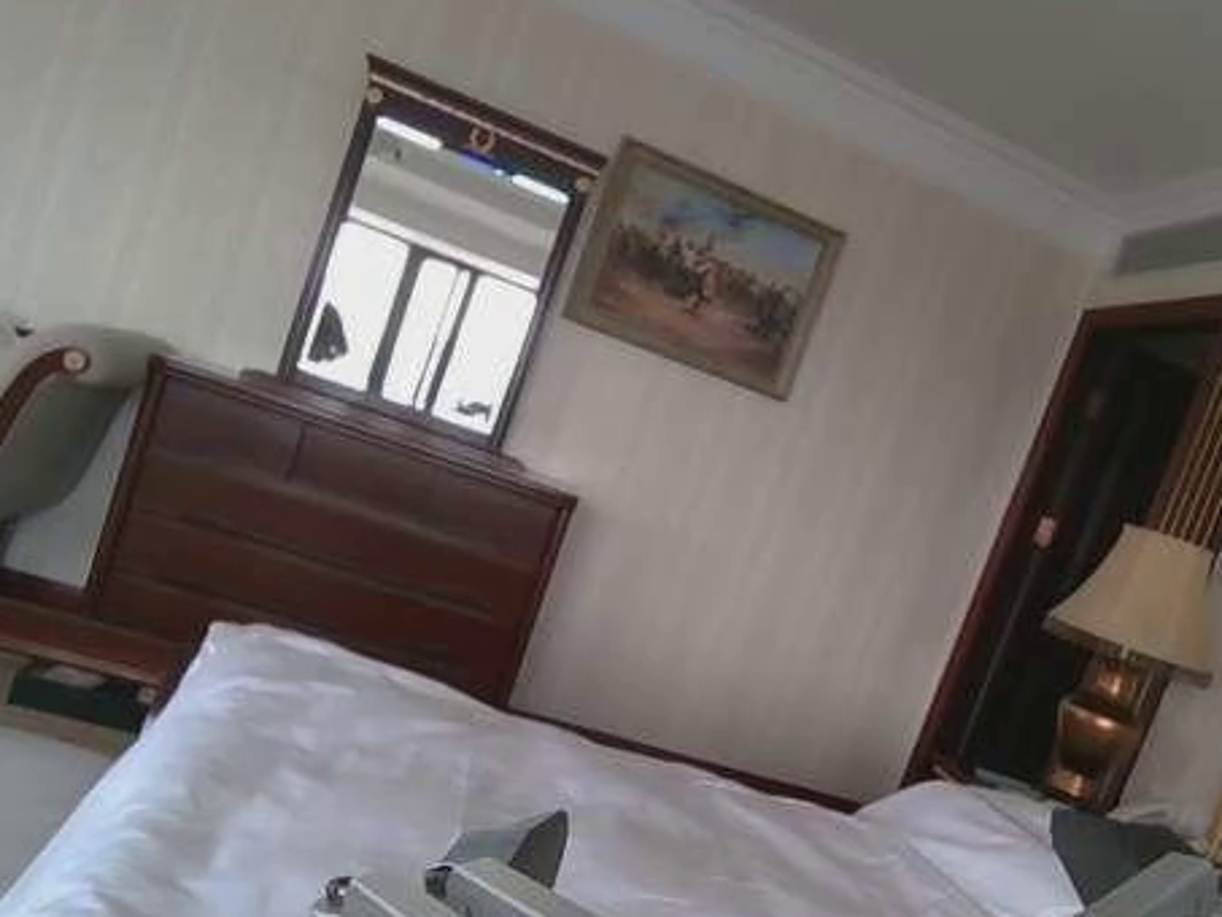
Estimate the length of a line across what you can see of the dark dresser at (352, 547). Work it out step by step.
Actual span ≈ 112.6 cm
Edges: (119, 480), (541, 603)
Span in pixels = √((541 - 119)² + (603 - 480)²) = 440 px
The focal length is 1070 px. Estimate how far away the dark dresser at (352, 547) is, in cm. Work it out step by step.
Distance = focal length · actual span / span in pixels = 1070 · 112.6 / 440 = 273.8 cm
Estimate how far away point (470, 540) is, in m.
2.993
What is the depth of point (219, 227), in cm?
308.5
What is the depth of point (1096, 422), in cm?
375.7
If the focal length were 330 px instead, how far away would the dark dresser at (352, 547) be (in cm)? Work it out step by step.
Distance = focal length · actual span / span in pixels = 330 · 112.6 / 440 = 84.5 cm
